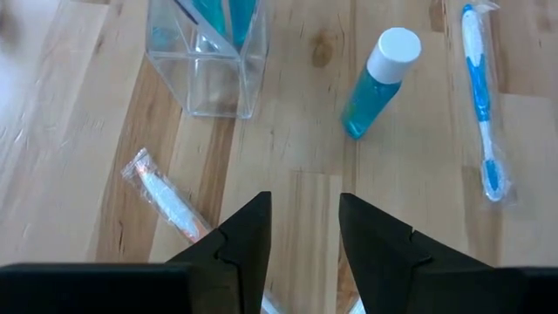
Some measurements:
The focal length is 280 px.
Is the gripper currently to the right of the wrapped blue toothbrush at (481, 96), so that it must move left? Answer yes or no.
no
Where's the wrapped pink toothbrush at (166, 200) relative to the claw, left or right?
left
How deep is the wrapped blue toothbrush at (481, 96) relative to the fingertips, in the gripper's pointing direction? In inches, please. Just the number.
5.7
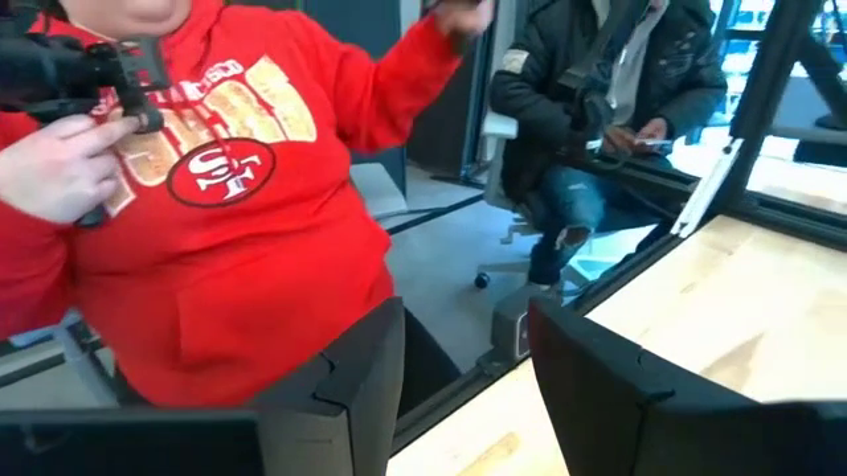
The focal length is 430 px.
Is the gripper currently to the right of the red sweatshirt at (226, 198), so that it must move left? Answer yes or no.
yes
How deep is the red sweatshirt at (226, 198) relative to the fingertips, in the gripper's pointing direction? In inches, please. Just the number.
11.8
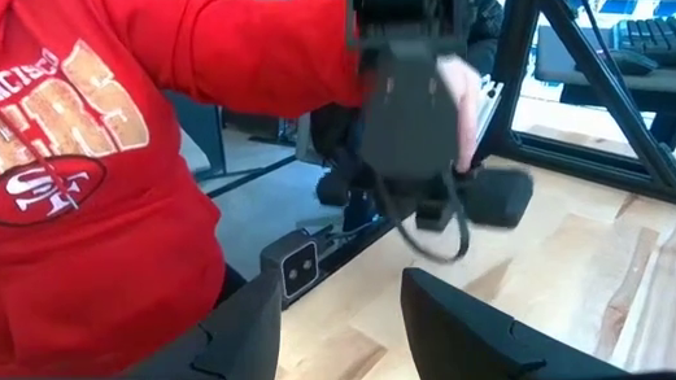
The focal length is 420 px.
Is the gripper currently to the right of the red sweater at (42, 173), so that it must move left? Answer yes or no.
yes
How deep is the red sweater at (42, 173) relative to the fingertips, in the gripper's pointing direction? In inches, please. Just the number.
9.0
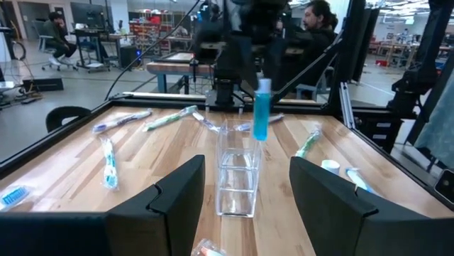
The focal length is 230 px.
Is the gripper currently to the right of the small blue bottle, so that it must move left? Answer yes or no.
no
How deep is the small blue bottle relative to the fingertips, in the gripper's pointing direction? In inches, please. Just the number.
9.0
